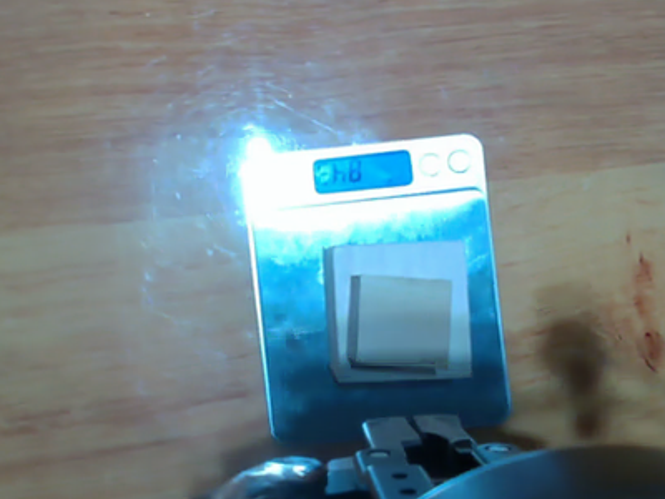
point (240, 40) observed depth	339 millimetres
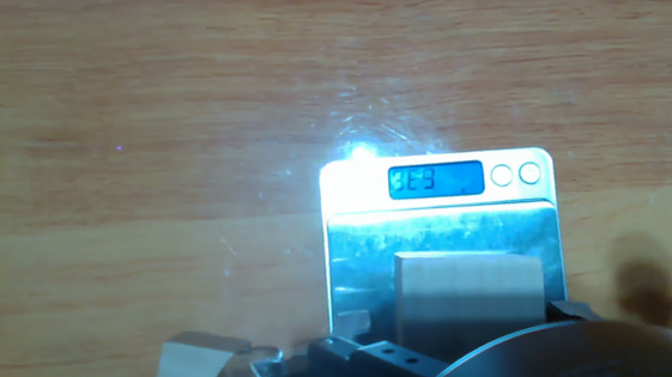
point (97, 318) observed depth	260 millimetres
